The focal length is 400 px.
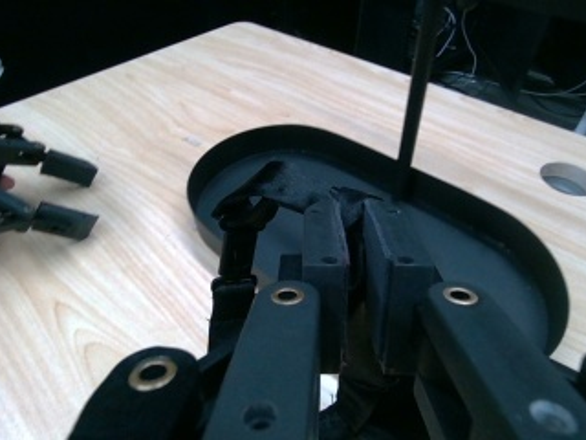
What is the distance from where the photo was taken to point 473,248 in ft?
0.973

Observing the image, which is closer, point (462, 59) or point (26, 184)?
point (26, 184)

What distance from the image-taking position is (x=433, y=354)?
0.071 m

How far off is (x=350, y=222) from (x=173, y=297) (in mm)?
204

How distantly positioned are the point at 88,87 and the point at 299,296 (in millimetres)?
544

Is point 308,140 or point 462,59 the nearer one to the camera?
point 308,140

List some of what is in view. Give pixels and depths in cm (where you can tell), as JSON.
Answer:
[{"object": "strap", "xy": [237, 248]}, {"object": "tray", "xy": [499, 257], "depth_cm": 28.9}]

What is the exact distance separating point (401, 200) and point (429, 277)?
0.880 feet

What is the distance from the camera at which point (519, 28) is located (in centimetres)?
139.4

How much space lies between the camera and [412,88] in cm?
26.0

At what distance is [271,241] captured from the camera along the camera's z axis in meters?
0.312

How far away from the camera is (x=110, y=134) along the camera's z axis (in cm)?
43.7

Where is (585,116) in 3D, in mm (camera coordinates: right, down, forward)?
(1052, -373, 1359)

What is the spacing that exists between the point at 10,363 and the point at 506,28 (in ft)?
5.877

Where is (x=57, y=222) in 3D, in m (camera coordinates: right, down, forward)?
(-0.171, 0.002, 0.301)

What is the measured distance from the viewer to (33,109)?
483mm

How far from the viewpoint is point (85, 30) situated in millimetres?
1037
